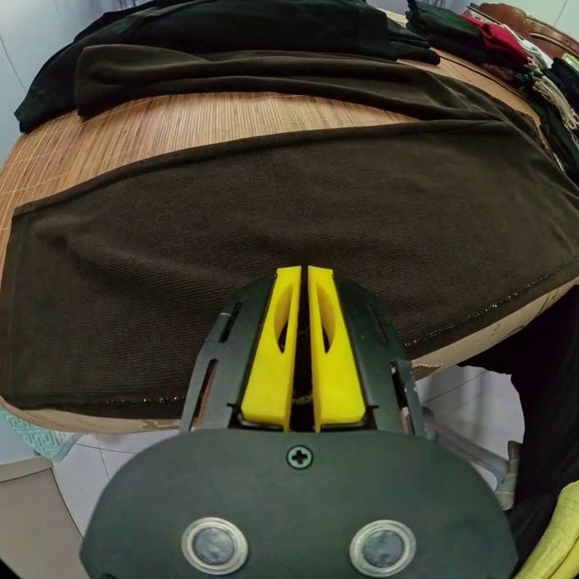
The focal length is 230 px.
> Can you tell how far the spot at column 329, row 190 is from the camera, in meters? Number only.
0.22
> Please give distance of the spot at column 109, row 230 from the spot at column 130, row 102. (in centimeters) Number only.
31
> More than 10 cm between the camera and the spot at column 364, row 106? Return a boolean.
True
